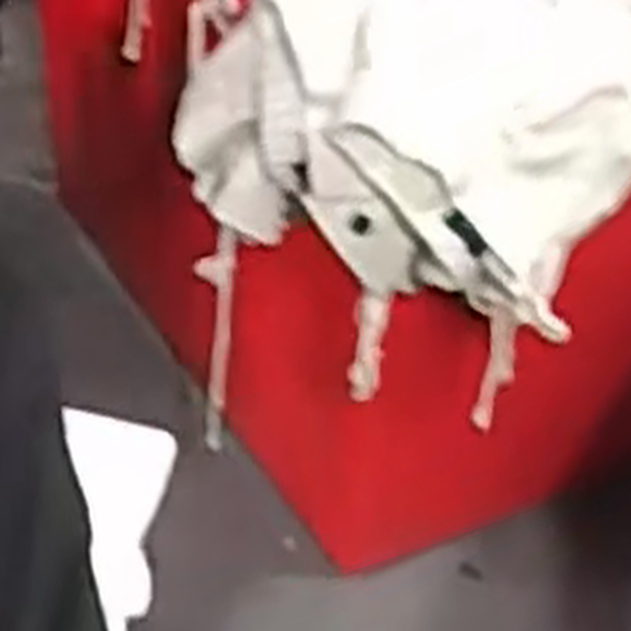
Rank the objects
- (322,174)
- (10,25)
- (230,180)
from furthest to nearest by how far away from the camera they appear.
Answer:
(10,25), (230,180), (322,174)

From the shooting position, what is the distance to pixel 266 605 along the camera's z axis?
1541 mm

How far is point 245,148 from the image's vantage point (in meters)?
1.194

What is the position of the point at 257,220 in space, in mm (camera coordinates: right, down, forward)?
(-48, -78, 1224)

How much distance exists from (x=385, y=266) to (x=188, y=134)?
0.188m

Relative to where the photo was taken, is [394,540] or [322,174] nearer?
[322,174]

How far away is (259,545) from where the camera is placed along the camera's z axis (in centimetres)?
156.4

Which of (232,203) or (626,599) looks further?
(626,599)

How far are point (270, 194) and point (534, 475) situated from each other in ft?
1.729

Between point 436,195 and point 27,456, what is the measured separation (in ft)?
1.557

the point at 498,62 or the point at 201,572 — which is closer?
the point at 498,62

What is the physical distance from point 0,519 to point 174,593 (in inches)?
31.80

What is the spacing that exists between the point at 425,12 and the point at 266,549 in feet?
2.199

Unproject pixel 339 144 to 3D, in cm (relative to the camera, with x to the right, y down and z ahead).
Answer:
(1.8, -12.5, 108.7)

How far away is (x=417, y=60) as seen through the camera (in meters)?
1.135

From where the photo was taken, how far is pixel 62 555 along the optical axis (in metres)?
0.658

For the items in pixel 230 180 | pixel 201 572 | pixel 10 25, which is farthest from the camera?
pixel 10 25

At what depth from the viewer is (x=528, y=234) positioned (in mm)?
1110

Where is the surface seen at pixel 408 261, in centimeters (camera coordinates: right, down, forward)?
(7.2, -4.2, 115.1)

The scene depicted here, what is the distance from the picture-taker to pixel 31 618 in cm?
63.5

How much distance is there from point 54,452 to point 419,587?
96.4 cm

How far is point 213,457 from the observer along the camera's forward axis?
151.5 centimetres

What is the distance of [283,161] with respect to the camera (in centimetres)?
115.6
